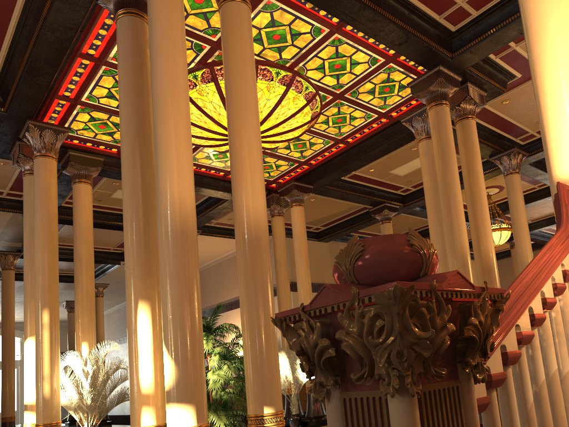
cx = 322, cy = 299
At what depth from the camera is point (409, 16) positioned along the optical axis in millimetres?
6888

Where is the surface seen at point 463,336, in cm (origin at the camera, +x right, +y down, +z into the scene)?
(37, 10, 128)

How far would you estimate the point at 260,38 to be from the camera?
711 centimetres

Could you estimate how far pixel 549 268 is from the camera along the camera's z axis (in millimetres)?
2070

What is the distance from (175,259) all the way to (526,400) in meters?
3.31

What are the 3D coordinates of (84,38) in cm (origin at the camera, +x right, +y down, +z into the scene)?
(-333, -360, 666)

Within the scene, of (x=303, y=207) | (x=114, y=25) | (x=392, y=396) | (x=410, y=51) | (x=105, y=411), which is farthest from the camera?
(x=303, y=207)

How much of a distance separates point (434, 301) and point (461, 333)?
22cm

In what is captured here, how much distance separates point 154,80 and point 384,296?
4434mm

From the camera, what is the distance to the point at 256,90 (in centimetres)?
524

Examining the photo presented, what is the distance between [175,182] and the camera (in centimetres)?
438

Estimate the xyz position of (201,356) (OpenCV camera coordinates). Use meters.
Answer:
(-1.06, 0.50, 4.27)

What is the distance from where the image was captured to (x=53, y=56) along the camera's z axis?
6620mm

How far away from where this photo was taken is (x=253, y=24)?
6.82 metres

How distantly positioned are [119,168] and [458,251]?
7309 mm

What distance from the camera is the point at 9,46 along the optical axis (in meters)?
6.75

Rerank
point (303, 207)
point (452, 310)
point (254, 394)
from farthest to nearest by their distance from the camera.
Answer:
point (303, 207)
point (254, 394)
point (452, 310)

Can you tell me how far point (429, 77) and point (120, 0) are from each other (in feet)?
15.5

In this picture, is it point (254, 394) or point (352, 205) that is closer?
point (254, 394)

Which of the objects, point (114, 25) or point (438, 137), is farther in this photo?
point (438, 137)

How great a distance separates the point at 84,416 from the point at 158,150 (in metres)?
5.61

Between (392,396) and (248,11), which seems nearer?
(392,396)

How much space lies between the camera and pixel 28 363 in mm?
8277
